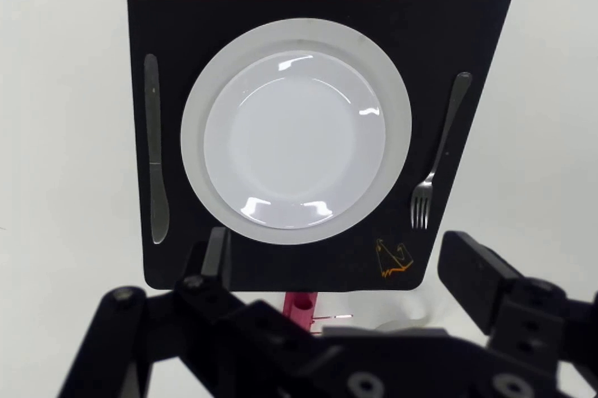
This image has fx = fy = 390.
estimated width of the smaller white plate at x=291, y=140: 7.5 inches.
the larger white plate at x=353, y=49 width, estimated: 9.3 inches.
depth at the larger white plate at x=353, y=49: 14.4 inches.
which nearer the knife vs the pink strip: The knife.
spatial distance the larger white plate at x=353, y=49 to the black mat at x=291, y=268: 10.6 inches.
